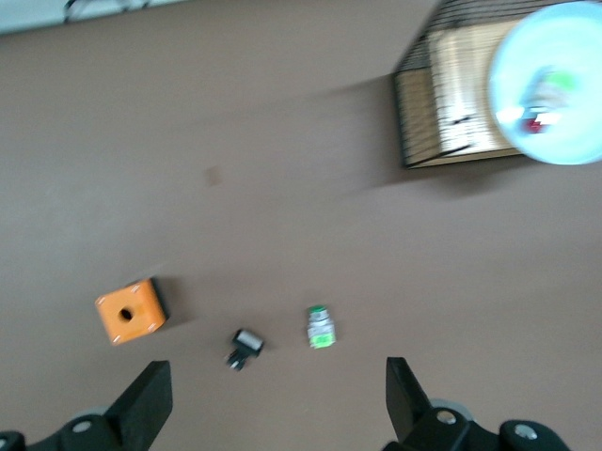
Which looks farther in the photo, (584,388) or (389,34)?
(584,388)

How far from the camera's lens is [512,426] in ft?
0.326

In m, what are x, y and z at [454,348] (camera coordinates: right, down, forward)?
(0.261, 0.205, 0.626)

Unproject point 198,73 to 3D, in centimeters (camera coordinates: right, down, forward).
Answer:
(-17.0, -25.2, 58.6)

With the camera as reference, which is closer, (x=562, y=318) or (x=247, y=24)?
(x=247, y=24)

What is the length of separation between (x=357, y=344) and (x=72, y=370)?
0.493 m

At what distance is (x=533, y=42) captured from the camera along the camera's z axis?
0.426 meters

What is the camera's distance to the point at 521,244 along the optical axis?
613mm

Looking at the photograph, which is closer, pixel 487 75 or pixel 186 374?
pixel 487 75

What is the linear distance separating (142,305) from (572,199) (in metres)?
0.718

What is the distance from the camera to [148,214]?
60.3cm

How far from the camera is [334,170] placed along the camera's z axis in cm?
60.1

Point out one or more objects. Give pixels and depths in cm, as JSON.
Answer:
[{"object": "plate", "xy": [576, 141], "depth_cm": 43.7}, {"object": "red button", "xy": [534, 125], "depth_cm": 43.1}, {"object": "switch", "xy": [248, 343], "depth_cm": 59.2}]

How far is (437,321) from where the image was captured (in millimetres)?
622

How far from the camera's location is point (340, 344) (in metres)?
0.624

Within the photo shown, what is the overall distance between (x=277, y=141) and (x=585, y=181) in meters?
0.520

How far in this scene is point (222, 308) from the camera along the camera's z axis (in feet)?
2.023

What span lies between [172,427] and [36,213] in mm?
433
